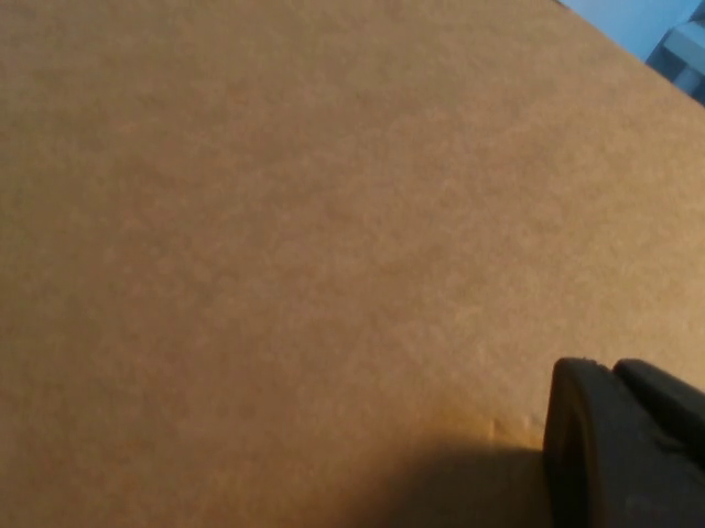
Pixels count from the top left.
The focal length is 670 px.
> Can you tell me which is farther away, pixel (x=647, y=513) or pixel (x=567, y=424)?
pixel (x=567, y=424)
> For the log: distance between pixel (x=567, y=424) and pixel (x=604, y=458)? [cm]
1.9
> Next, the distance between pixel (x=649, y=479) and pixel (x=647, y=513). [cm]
0.8
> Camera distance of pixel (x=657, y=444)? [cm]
8.8
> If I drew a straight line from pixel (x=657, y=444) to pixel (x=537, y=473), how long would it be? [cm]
3.4
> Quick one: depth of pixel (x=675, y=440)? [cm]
9.0
